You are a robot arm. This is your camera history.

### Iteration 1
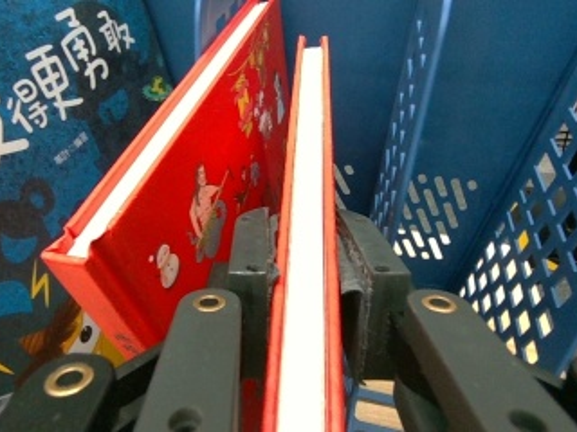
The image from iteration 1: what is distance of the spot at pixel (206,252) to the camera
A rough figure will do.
125 millimeters.
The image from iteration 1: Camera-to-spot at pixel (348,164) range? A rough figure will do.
274 millimeters.

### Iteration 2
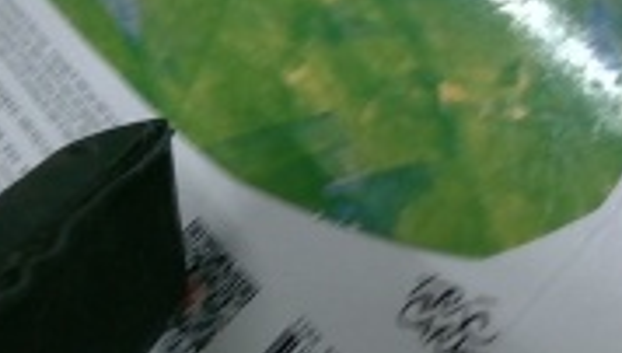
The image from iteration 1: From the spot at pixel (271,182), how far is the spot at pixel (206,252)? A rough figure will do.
84 millimeters.
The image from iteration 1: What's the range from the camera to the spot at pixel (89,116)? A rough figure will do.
182 millimeters.
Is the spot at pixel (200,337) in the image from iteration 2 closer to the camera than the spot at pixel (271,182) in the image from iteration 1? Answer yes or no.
Yes.
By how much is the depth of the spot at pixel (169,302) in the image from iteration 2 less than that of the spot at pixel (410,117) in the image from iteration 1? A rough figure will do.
80 millimeters.
